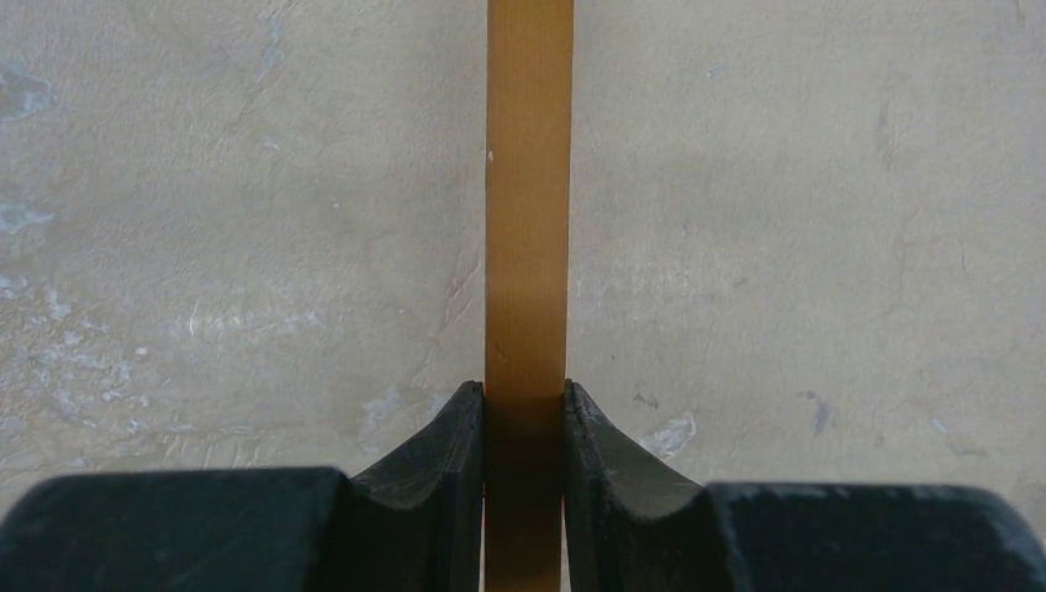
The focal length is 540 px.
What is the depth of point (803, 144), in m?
0.199
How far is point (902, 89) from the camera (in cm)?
20.4
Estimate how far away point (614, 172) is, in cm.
18.9
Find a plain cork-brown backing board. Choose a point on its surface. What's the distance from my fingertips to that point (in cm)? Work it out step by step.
Where the fingertips would meet: pixel (526, 398), depth ≈ 14.8 cm
Plain cork-brown backing board: pixel (539, 42), depth ≈ 11.7 cm
Forward = object depth - fingertip depth = 11.7 - 14.8 = -3.1 cm
Right of the fingertips ≈ 0.3 cm
Down from the fingertips ≈ -8.3 cm
Total distance = √(forward² + right² + down²) = √((-3.1)² + 0.3² + (-8.3)²) = 8.9 cm
